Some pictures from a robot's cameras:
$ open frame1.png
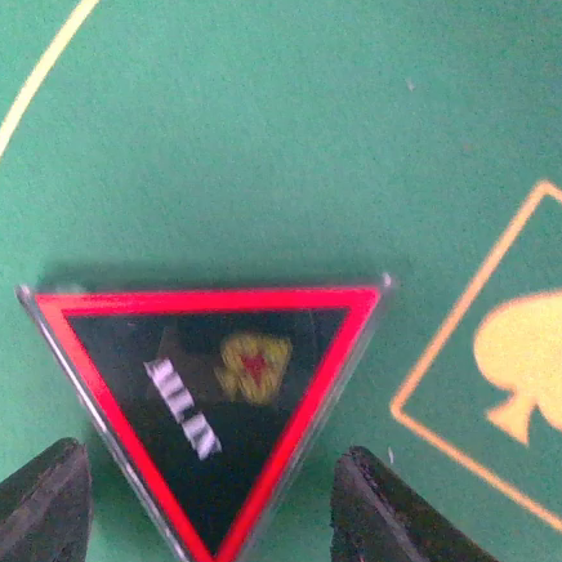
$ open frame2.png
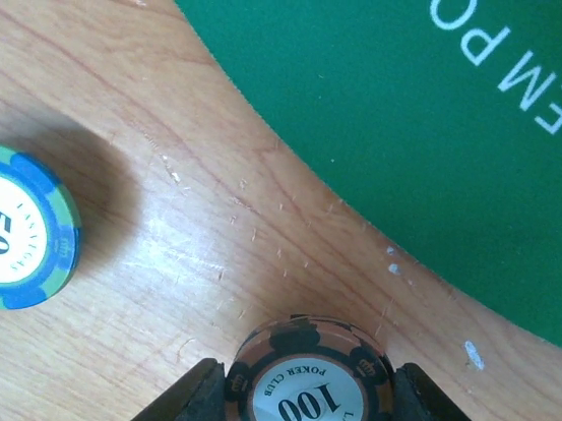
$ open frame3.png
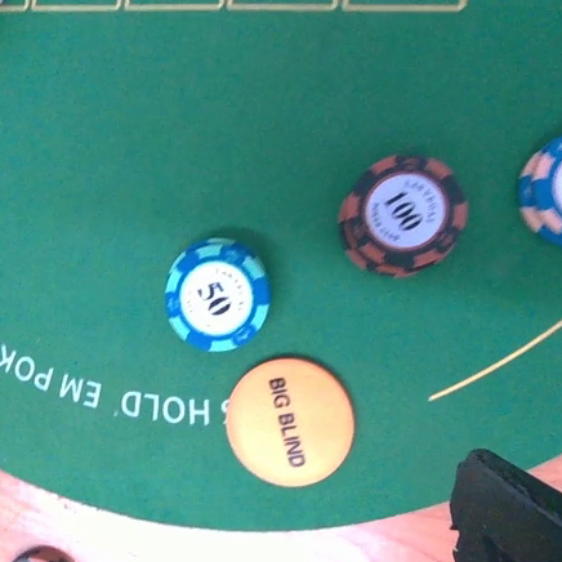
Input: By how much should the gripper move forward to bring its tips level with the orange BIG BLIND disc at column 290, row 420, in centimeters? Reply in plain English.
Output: Approx. 8.2 centimeters.
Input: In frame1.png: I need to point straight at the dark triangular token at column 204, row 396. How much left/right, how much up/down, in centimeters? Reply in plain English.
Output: Slide 0.2 centimeters left and 1.6 centimeters up.
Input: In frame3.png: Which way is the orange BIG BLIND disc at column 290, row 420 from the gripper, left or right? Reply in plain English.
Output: Looks like right.
